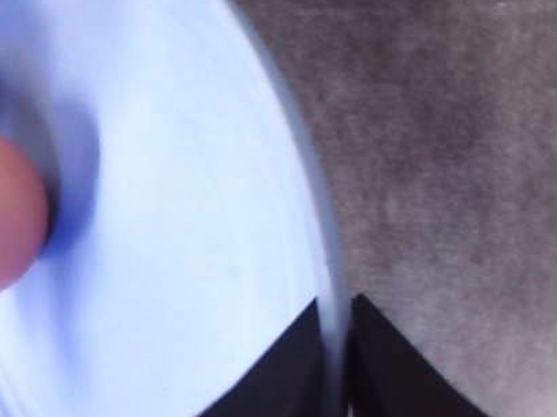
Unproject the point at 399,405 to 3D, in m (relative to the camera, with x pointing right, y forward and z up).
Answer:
(0.016, 0.081, -0.026)

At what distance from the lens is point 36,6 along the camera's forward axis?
6.94 inches

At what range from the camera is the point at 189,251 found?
0.161 metres

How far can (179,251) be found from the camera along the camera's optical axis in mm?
164

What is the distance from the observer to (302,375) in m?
0.089

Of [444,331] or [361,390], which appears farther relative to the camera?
[444,331]

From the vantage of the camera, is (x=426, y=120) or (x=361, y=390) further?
(x=426, y=120)

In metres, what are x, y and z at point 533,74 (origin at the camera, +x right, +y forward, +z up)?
(0.073, 0.169, 0.038)

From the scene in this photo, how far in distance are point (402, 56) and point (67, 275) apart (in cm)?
12.5

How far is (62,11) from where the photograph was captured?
17.1 cm

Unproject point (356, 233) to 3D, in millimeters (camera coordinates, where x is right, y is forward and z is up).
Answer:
(27, 208, -9)

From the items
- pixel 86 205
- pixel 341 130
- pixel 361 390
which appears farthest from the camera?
pixel 341 130

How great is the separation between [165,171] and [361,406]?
8.7 cm

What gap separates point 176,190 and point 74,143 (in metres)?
0.045

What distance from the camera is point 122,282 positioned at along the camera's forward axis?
0.182 metres

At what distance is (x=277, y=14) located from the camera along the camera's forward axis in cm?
22.9

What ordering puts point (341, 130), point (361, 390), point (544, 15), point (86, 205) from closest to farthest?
point (361, 390), point (544, 15), point (86, 205), point (341, 130)

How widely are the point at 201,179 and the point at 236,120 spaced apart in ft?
0.070

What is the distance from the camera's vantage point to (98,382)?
191 mm

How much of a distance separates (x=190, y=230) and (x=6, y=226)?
6.0 cm

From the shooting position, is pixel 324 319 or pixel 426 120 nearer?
pixel 324 319

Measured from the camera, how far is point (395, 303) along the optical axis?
20.0 centimetres

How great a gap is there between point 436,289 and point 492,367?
2.7 cm
